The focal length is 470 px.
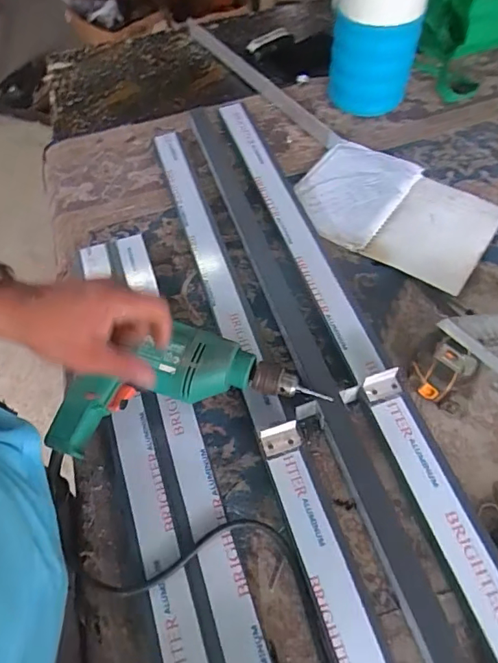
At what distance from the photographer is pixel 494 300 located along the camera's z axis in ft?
2.10

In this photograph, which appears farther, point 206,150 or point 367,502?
point 206,150

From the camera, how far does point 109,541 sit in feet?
1.68

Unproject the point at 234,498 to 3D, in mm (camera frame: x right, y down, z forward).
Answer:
(-16, 180, 531)

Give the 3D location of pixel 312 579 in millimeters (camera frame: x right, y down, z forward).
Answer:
(59, 232, 466)

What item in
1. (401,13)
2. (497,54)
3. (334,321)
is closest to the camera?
(334,321)

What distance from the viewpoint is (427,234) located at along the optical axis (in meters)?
0.69

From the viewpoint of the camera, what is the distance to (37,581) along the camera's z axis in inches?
15.82

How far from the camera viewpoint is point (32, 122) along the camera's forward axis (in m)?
2.09

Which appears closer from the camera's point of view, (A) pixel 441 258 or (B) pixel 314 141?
(A) pixel 441 258

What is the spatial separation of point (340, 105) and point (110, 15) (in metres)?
1.64

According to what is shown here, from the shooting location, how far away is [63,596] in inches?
17.35

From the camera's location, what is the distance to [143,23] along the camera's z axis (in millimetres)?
1903

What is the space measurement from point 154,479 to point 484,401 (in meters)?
0.39

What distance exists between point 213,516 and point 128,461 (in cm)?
11.0

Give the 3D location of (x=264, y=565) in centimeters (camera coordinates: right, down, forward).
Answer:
(1.6, 23.5, 49.8)

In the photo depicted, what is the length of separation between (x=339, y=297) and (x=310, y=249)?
3.19 inches

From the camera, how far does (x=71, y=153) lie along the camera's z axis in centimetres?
84.1

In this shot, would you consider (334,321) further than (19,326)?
Yes

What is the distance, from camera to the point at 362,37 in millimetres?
725

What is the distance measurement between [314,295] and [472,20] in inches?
26.19

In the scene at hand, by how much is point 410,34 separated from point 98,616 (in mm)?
881

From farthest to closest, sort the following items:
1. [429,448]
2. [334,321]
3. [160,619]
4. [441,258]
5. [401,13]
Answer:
1. [401,13]
2. [441,258]
3. [334,321]
4. [429,448]
5. [160,619]
